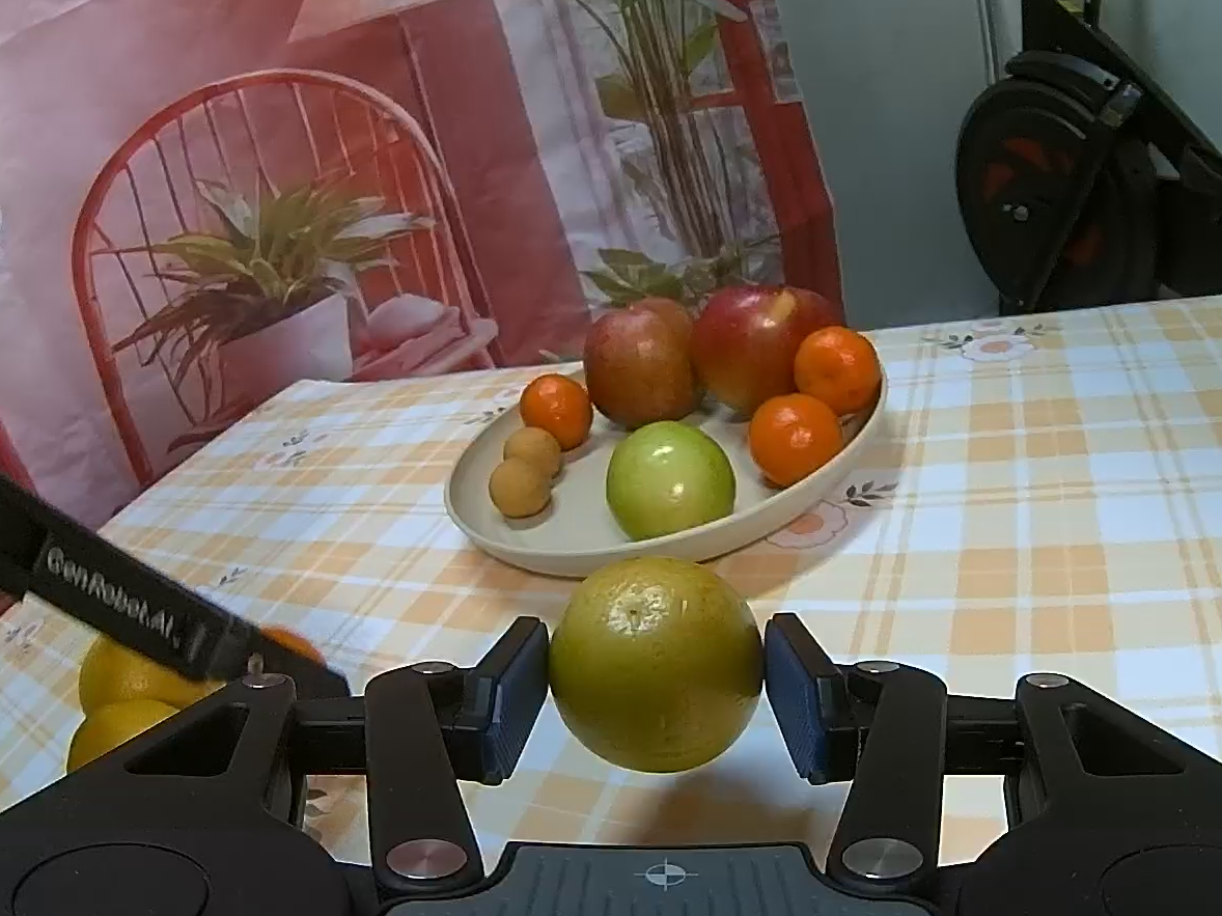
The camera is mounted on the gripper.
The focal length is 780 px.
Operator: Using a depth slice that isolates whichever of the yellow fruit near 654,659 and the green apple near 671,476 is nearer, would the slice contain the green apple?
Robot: No
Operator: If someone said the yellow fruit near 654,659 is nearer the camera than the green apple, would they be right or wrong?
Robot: Right
